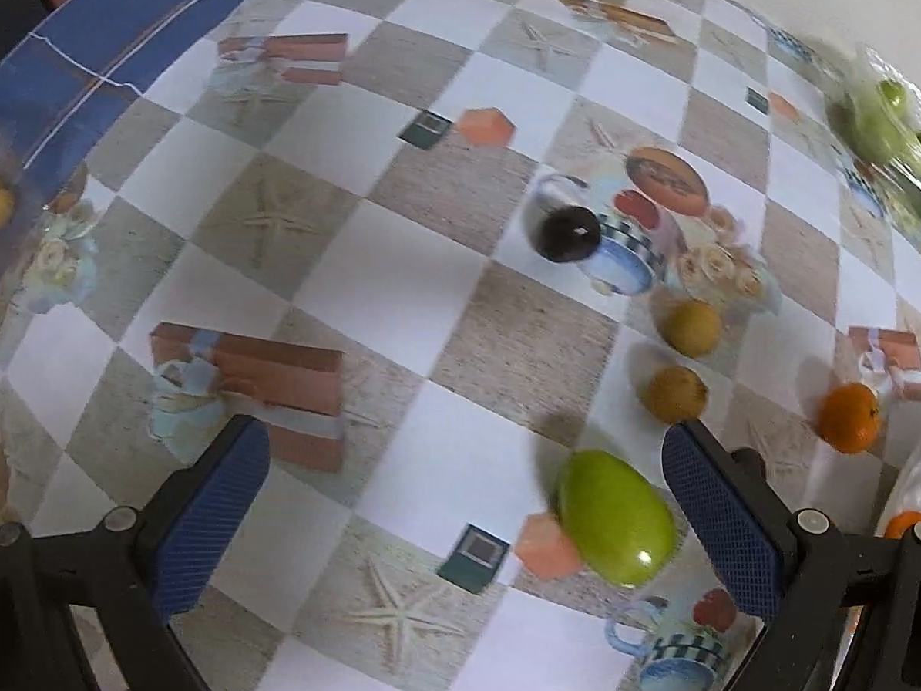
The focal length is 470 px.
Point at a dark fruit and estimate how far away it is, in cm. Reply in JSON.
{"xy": [567, 235], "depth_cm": 19.6}
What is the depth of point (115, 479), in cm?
15.3
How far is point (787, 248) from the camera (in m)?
0.231
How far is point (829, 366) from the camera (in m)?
0.204
